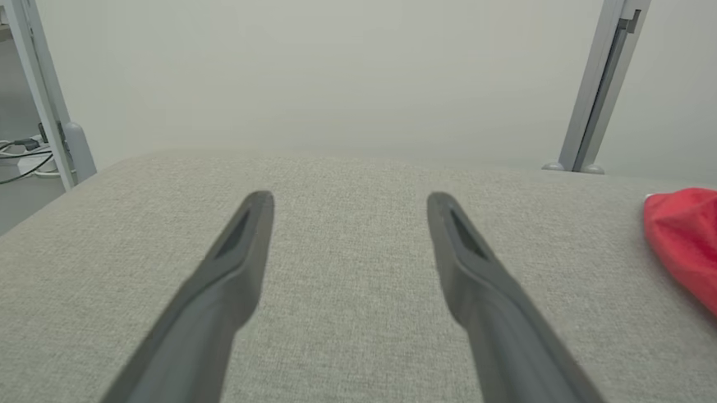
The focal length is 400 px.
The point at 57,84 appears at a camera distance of 78.4 centimetres.
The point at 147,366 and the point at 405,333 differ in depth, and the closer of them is the point at 147,366.
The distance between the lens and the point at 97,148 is 85.3 centimetres.
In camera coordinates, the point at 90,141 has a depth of 84.6 centimetres.
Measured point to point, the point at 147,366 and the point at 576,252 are 30.1 centimetres apart.
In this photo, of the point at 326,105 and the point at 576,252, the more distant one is the point at 326,105.
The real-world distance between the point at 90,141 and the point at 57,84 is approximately 12.9 centimetres.
